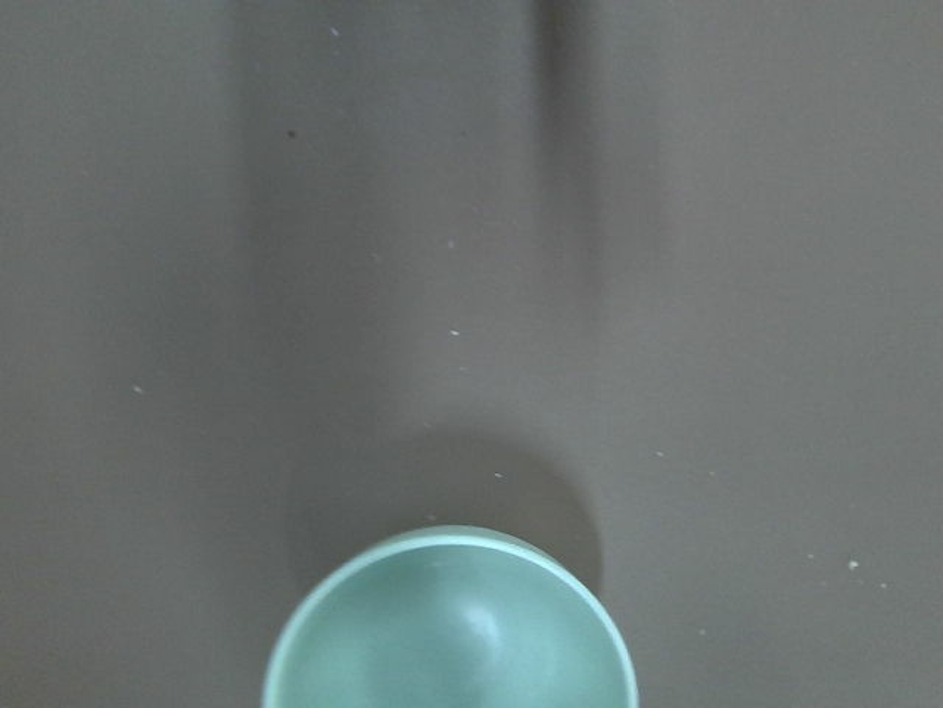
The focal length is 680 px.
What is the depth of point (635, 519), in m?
0.293
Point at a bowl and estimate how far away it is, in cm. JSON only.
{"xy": [447, 615], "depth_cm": 29.6}
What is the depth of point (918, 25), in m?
0.270
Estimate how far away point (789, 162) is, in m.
0.276
